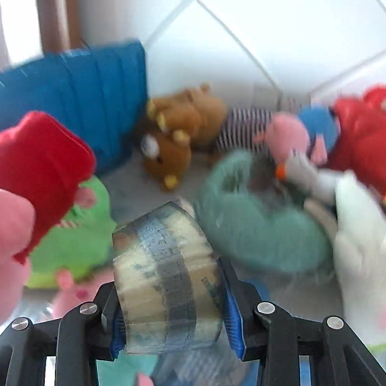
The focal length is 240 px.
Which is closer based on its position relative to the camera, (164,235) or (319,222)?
(164,235)

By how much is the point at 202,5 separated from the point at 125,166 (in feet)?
1.62

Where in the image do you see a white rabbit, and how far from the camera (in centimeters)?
(371, 257), 21.3 centimeters

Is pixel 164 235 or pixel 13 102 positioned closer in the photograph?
pixel 164 235

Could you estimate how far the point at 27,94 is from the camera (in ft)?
0.86

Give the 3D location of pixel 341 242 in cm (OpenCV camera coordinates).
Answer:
(17.4, 5.5, 23.3)

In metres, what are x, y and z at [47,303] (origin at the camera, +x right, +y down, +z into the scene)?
(-0.235, 0.180, 0.303)

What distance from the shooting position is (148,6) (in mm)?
549

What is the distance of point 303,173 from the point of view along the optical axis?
1.137 feet

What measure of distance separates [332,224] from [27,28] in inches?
43.51

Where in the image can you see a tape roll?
(167, 284)

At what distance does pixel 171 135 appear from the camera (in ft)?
1.49

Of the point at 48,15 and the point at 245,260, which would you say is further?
the point at 48,15

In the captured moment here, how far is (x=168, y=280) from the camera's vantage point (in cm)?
9.0

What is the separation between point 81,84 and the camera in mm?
344

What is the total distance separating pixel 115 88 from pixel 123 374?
0.47 metres

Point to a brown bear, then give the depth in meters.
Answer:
(179, 138), 0.438 meters

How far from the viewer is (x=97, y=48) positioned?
0.36m

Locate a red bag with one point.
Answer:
[378, 138]

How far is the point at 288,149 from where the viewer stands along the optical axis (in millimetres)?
405

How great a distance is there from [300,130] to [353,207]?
8.07 inches

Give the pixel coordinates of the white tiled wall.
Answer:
(317, 15)

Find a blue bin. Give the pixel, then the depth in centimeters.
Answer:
(59, 100), 31.9 centimeters
